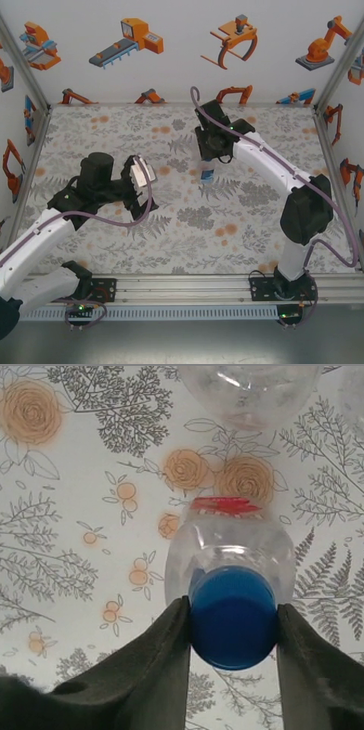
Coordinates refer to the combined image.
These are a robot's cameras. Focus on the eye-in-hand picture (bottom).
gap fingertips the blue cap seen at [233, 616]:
1.8 centimetres
